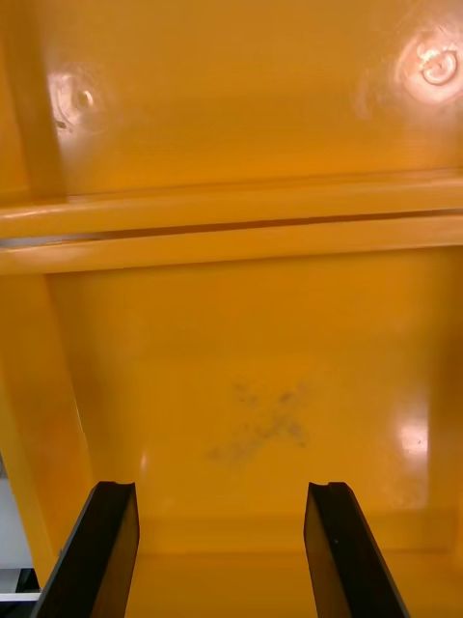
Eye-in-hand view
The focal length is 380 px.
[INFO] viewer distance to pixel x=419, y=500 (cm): 31
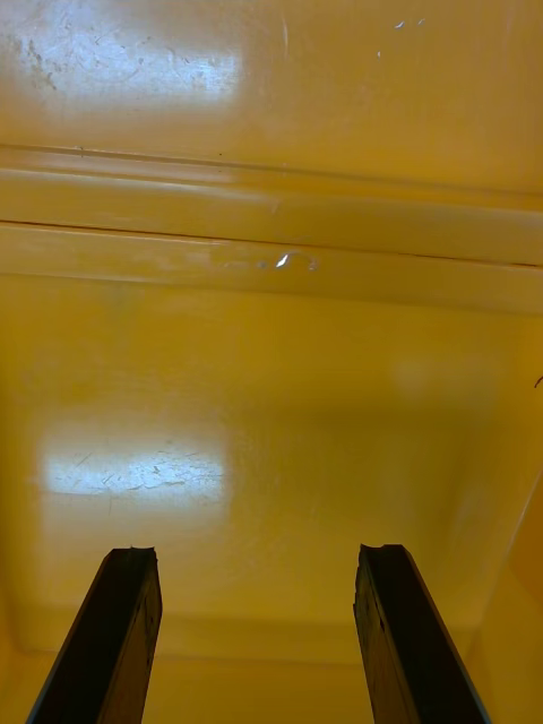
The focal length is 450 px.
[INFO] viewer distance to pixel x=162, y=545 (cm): 25
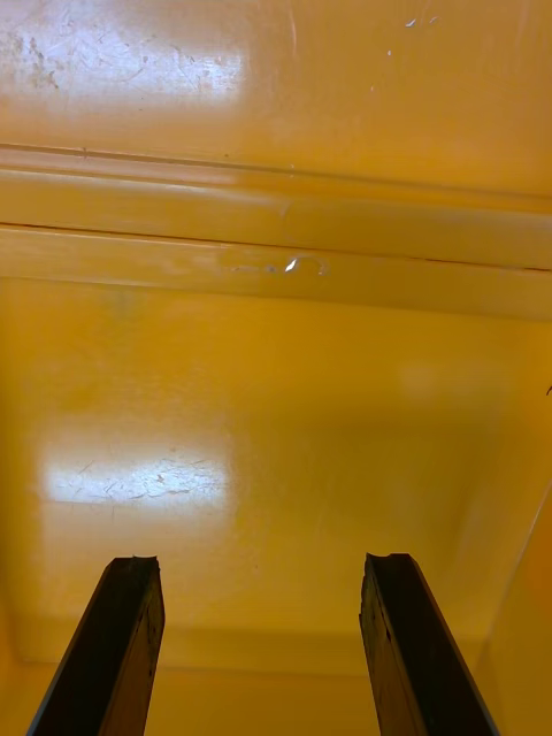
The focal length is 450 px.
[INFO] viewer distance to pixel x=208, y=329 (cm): 20
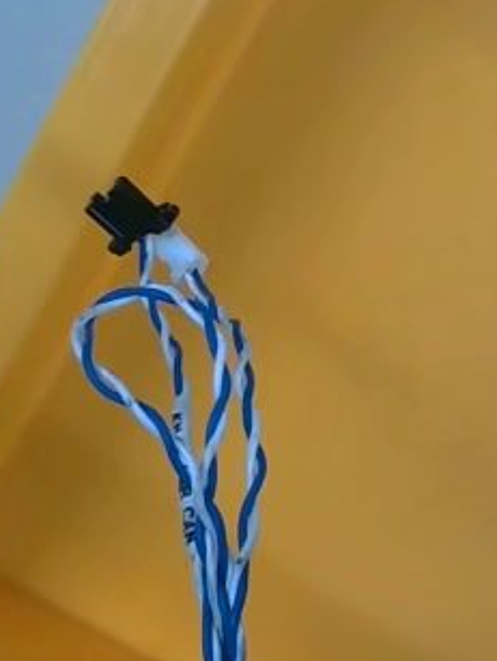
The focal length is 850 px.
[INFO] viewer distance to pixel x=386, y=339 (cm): 23
